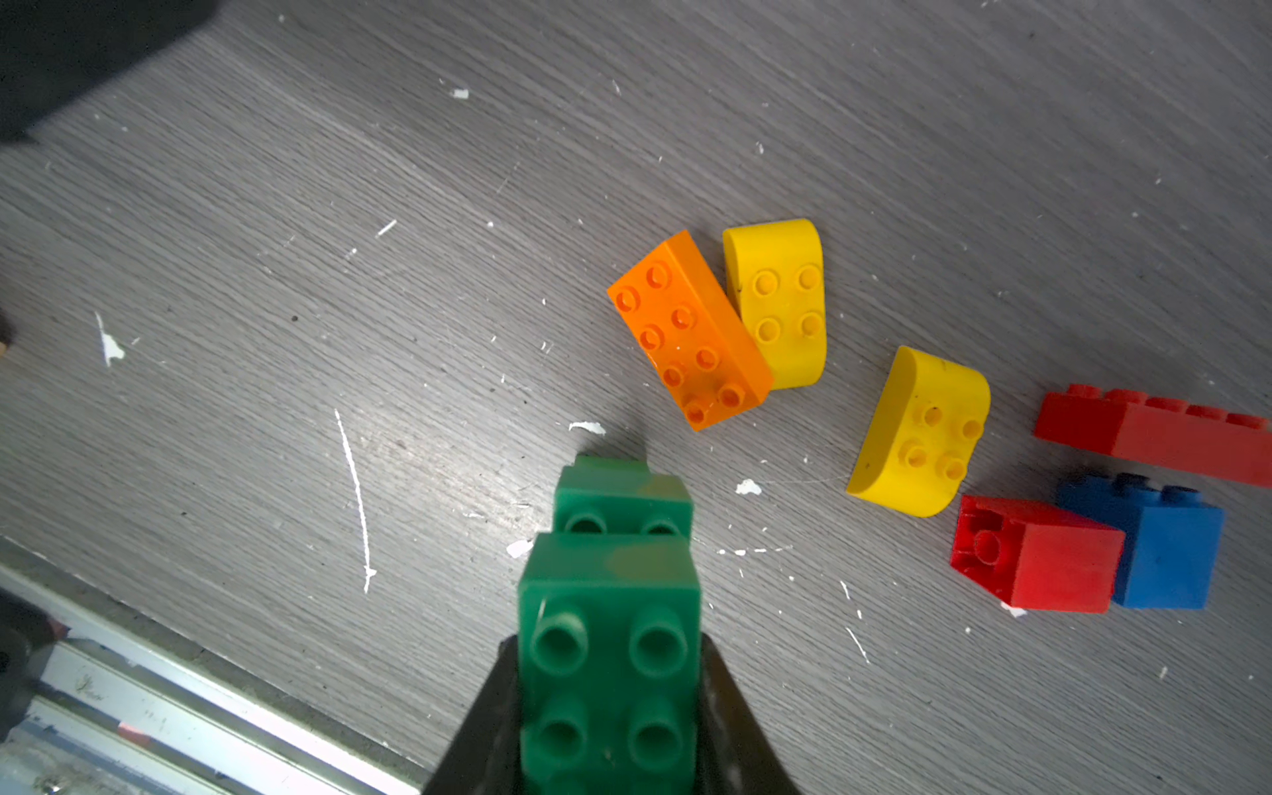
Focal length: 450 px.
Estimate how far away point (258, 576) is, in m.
0.203
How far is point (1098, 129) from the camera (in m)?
0.177
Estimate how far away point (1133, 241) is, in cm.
18.3
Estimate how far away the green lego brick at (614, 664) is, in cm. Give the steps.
True size ≈ 3.2 cm
Edge pixels: (519, 664), (699, 664)
Size in the image = 699 - 519 = 180 px
Distance from the camera = focal length · true size / size in the image = 450 · 3.2 / 180 = 8.0 cm
